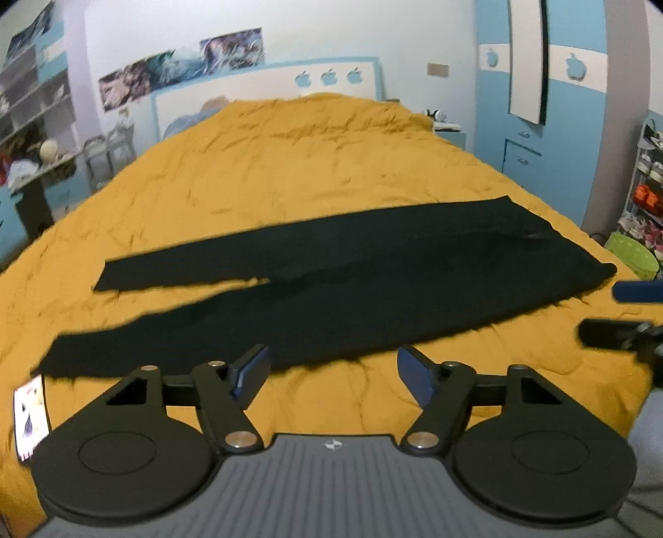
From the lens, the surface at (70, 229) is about 64 centimeters away.
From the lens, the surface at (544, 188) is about 147 centimeters away.
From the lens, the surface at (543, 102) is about 122 centimeters away.
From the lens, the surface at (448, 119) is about 200 centimeters away.
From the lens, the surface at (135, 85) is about 150 centimeters away.
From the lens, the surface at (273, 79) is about 167 centimeters away.
